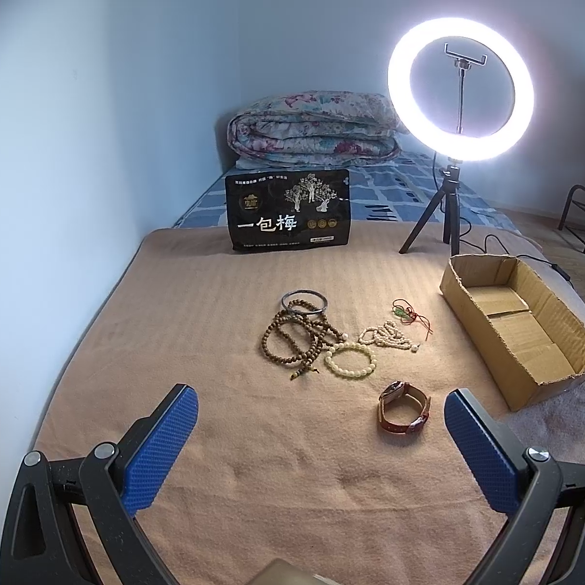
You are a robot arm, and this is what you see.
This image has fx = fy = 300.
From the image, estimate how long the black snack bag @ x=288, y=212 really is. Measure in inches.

I'd guess 9.4 in.

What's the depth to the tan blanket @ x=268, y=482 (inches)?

Depth: 9.9 in.

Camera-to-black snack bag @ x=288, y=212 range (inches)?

It's roughly 21.4 in from the lens.

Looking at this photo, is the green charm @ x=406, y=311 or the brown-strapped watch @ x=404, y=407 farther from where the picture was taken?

The green charm.

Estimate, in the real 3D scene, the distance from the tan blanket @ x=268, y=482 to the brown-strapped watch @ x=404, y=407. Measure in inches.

6.7 in

